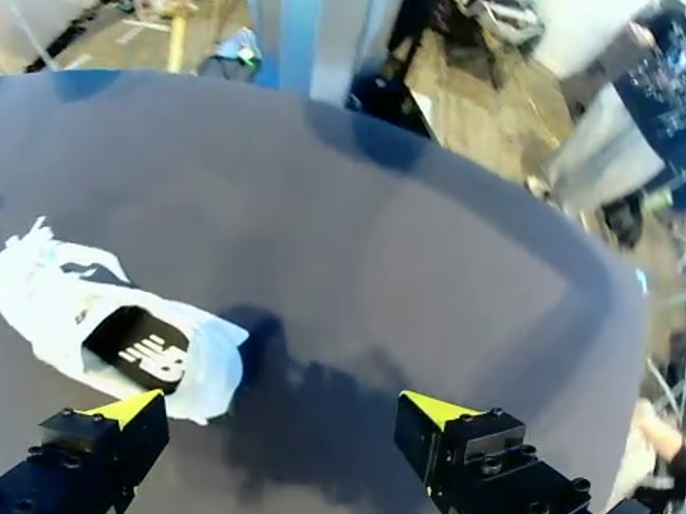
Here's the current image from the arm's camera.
Input: What is the depth value of the point at (479, 117)? Answer in inches. Format: JSON
Output: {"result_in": 61.3}
Input: Can you tell me whether the point at (314, 277) or the point at (192, 58) is closer to the camera? Format: JSON
Output: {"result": "point at (314, 277)"}
Input: At what distance from the camera does the point at (186, 163) appear? Answer in inches. Format: JSON
Output: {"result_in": 12.0}
Input: What is the Euclidean distance between the point at (203, 481) and the point at (446, 67)? Answer in inches. Format: JSON
Output: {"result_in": 83.7}
Input: Which is more close to camera, the point at (254, 157) or the point at (203, 481)? Format: JSON
Output: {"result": "point at (203, 481)"}
Input: What's the camera's distance to the point at (446, 67)? Answer in inches. Format: JSON
Output: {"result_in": 65.1}
Input: Measure the straight-line distance from the point at (192, 58) to the point at (314, 277). Answer in inches. Format: JSON
Output: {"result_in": 64.7}
